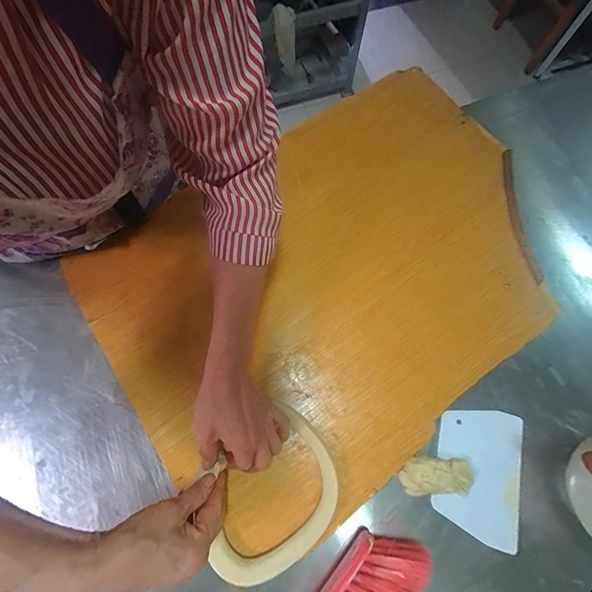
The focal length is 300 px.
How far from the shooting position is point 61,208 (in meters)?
0.228

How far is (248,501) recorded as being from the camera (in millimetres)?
361

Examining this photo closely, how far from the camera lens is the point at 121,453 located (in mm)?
375

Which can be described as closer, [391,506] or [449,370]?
[391,506]

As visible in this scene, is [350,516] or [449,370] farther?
[449,370]

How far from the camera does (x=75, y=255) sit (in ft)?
1.441

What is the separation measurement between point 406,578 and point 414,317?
0.298 meters

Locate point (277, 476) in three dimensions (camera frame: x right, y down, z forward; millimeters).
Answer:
(-22, 223, 372)

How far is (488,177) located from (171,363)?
23.59 inches

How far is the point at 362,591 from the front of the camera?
0.307m

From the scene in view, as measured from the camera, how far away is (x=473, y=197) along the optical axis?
515 mm

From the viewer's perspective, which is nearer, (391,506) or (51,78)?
(51,78)

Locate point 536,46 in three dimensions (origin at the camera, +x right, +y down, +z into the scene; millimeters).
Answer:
(1382, -1435, 1733)

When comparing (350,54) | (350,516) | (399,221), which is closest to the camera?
(350,516)

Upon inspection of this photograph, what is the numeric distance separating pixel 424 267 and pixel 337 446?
0.294m

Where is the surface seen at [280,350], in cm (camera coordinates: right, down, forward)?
(-2.1, 7.5, 41.7)

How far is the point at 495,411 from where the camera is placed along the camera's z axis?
40.2 cm

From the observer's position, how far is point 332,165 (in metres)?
0.535

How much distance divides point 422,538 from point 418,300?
298mm

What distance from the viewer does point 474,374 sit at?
0.421 meters

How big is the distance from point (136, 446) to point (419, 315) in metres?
0.422

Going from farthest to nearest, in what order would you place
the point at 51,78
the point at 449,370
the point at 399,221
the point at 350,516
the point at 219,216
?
the point at 399,221 → the point at 449,370 → the point at 350,516 → the point at 219,216 → the point at 51,78

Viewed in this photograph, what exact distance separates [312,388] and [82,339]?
1.056 ft
